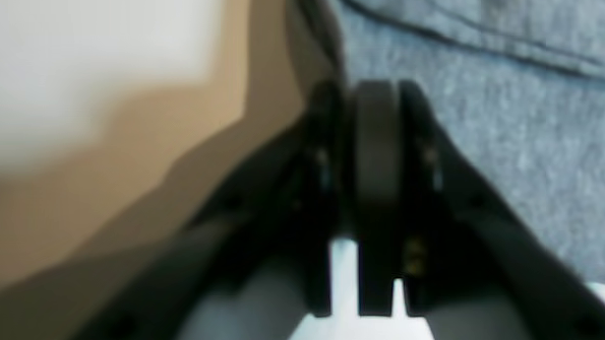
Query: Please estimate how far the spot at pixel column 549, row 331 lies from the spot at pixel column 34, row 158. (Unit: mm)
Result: About 100 millimeters
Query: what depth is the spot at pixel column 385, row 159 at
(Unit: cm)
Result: About 9.6 centimeters
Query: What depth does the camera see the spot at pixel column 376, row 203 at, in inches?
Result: About 3.7 inches
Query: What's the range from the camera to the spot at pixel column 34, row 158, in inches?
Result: About 4.6 inches
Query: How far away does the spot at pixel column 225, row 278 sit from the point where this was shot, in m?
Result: About 0.074 meters
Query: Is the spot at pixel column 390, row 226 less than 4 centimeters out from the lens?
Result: Nope
